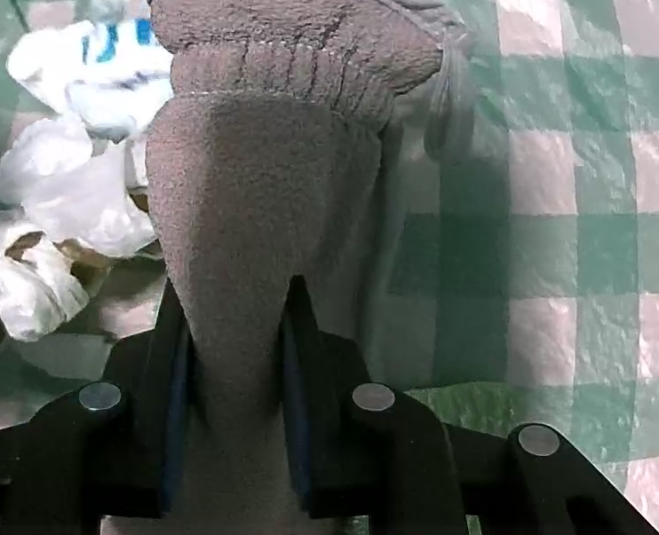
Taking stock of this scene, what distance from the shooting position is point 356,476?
7.2 centimetres

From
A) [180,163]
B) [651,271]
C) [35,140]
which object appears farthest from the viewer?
[651,271]

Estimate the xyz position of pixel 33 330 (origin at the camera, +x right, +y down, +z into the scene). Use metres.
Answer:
(-0.087, 0.022, 0.147)

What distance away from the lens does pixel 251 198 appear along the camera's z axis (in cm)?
9.9

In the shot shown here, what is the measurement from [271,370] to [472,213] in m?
0.144

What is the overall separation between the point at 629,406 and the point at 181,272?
197 mm

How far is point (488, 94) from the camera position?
221mm

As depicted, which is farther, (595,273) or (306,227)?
(595,273)

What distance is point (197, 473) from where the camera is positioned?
0.338ft

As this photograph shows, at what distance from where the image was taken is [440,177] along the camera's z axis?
223 millimetres

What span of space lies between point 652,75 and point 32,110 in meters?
0.299

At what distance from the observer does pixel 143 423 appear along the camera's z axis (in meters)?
0.076

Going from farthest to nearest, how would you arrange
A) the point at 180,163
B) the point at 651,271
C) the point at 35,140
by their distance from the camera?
the point at 651,271 → the point at 35,140 → the point at 180,163

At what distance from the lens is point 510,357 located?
213 mm

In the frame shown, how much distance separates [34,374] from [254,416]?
0.168 meters

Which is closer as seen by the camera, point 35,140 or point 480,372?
point 35,140

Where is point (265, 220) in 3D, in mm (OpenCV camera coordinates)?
(-12, -9, 100)

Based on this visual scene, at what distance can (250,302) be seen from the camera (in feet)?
0.324

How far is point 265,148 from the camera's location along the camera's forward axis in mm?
100

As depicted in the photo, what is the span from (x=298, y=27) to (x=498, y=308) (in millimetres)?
152

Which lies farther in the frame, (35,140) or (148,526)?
(35,140)

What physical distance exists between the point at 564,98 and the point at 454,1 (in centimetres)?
6.6

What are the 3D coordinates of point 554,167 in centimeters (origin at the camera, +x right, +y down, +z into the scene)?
(9.7, -3.8, 21.8)
